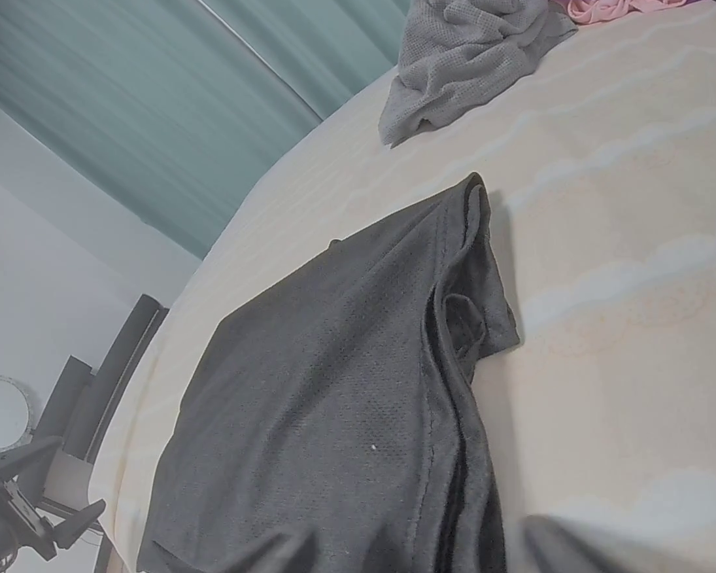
What is the depth value of pixel <703, 274>? Answer in a sentence.
=> The depth is 2.9 in.
Compare pixel <127, 284> with pixel <670, 221>: which one is closer to the camera? Tell me briefly.
=> Should be pixel <670, 221>.
Work out how far pixel <172, 248> is from the camera's viewpoint. Tell me briefly.
=> Somewhere near 100.4 in.
